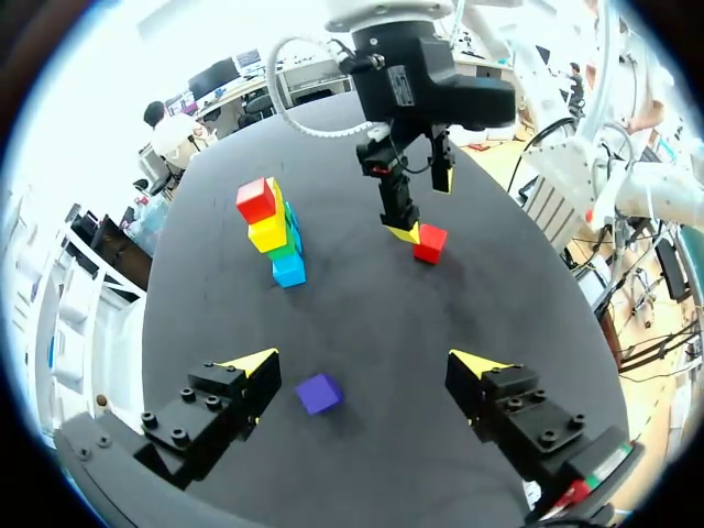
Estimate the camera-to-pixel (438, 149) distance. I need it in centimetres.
Approximately 21.7 cm.

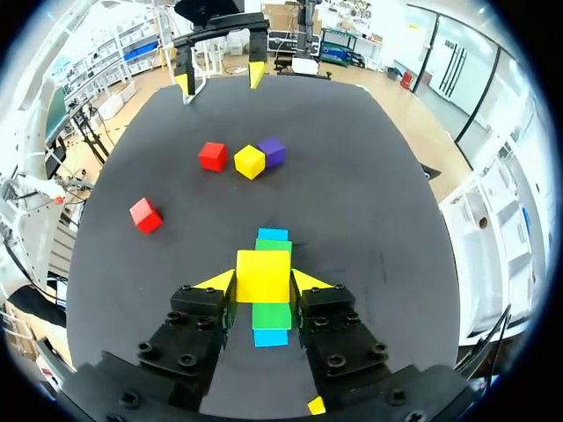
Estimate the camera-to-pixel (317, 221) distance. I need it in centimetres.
Approximately 22.9 cm.

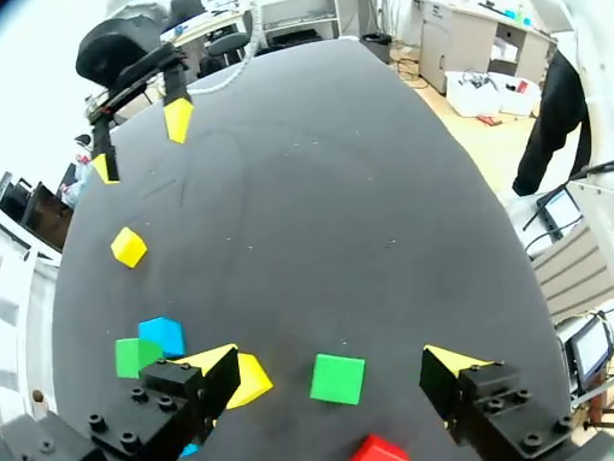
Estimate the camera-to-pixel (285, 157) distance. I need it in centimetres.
Approximately 28.3 cm.

